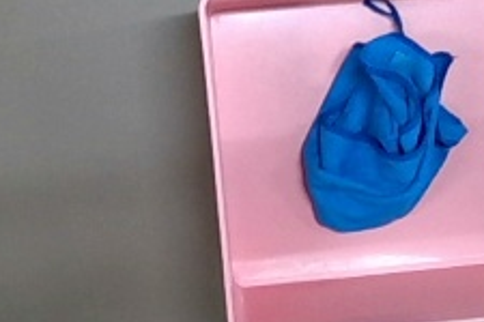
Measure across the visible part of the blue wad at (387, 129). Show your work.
Real size ≈ 14.9 cm
Endpoints: (344, 230), (422, 51)
Size in pixels = √((422 - 344)² + (230 - 51)²) = 195 px
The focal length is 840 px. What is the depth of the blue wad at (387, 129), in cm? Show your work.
Depth = focal length × real size / size in pixels = 840 × 14.9 / 195 = 64.2 cm
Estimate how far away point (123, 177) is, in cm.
64.8
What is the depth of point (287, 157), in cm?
64.7
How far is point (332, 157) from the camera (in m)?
0.624
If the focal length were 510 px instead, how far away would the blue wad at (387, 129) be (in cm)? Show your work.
Depth = focal length × real size / size in pixels = 510 × 14.9 / 195 = 39.0 cm
